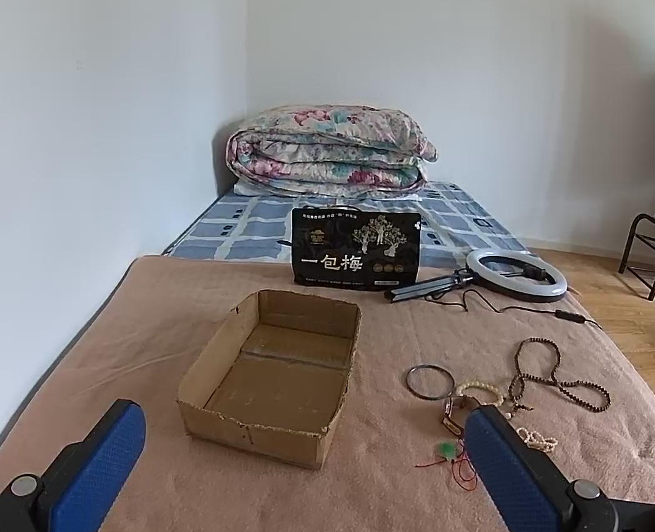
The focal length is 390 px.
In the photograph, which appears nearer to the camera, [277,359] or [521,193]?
[277,359]

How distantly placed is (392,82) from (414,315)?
4.460 ft

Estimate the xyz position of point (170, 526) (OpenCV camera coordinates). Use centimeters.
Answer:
(-14.6, 24.5, 28.1)

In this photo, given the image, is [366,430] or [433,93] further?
[433,93]

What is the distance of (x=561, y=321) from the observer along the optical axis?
25.58 inches

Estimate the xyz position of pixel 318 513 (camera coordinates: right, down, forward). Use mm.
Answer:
(-6, 236, 314)

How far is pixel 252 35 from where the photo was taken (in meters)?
1.53

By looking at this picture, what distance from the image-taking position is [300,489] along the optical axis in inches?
13.33

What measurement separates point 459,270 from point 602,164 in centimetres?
167.3

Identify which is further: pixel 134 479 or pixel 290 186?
pixel 290 186

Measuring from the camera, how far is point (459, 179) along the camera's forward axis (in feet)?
5.94

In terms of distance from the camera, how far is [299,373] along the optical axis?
49.6 centimetres

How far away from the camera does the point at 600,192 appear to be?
5.842 ft

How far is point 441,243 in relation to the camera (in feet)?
3.35

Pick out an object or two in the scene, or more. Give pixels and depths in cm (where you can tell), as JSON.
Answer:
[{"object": "black snack bag", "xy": [355, 255], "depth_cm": 70.1}, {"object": "long brown bead necklace", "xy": [560, 376]}, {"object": "folded floral quilt", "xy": [329, 152], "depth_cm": 131.2}, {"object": "ring light", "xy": [516, 275]}, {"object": "empty open cardboard box", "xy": [273, 376], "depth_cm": 48.6}, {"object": "dark bangle", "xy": [429, 381]}]

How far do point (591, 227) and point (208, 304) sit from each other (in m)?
2.17

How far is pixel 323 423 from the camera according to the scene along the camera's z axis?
1.357ft

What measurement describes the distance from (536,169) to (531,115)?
0.28 metres
